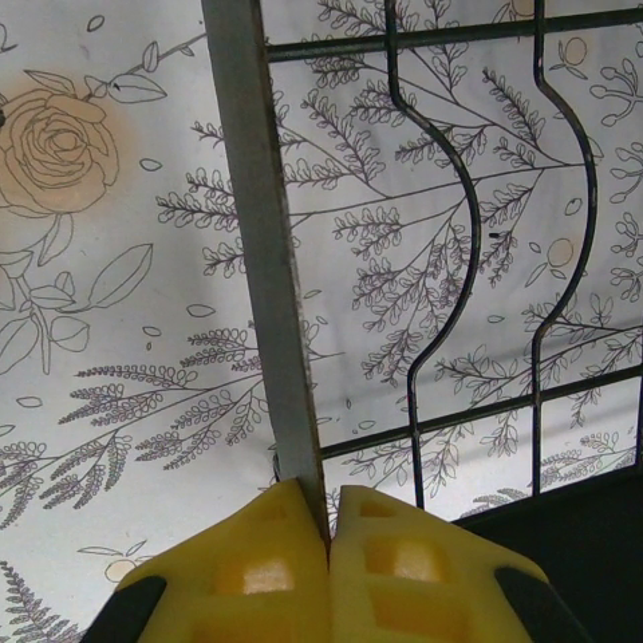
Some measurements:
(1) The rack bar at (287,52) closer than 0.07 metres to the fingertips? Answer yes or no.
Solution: no
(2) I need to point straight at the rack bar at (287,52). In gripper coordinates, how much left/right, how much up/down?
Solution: left 0.010 metres, then up 0.075 metres
